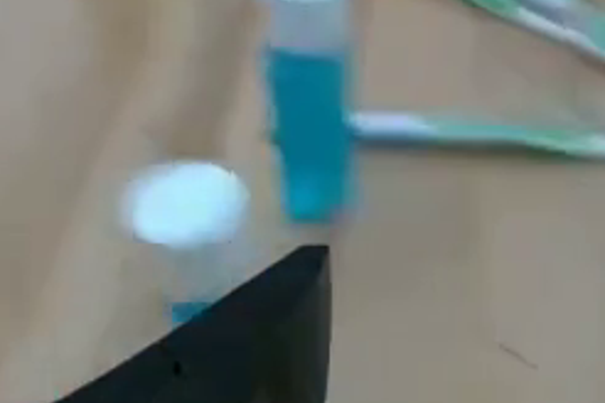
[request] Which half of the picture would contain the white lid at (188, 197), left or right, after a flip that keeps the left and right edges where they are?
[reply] Left
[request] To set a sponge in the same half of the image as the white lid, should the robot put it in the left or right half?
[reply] Left
